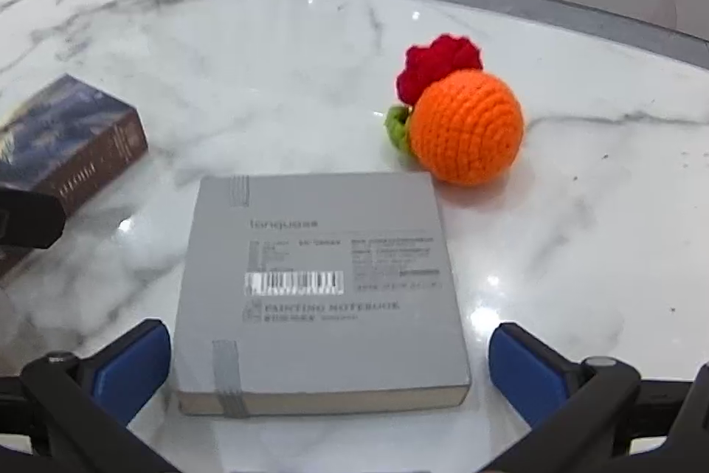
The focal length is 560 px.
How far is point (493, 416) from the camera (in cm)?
14.7
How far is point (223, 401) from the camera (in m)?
0.143
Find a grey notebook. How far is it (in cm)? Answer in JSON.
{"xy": [319, 298], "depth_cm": 15.9}
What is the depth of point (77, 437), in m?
0.067
